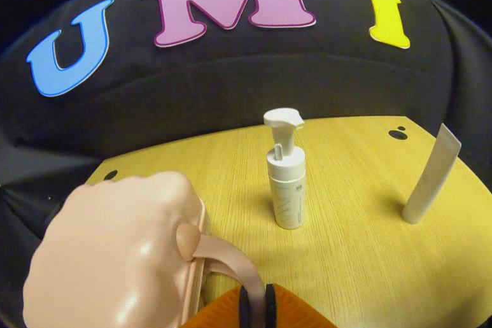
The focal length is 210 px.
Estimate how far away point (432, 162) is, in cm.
18.8
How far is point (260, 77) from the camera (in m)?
0.416
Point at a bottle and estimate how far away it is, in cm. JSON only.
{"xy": [281, 118], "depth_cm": 18.8}
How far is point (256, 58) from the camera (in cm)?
37.2
